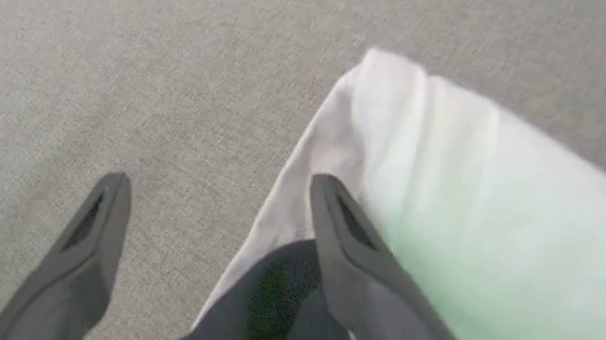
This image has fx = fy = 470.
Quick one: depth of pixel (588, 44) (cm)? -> Depth: 23.1 centimeters.
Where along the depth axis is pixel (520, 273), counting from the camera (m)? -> The depth is 0.160 meters.
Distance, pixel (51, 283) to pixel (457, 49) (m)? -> ~0.211 meters
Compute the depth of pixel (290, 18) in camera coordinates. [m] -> The depth is 0.260 meters.
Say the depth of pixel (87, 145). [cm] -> I'd estimate 23.9 centimeters.
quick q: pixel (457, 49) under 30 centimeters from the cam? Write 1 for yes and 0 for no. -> 1
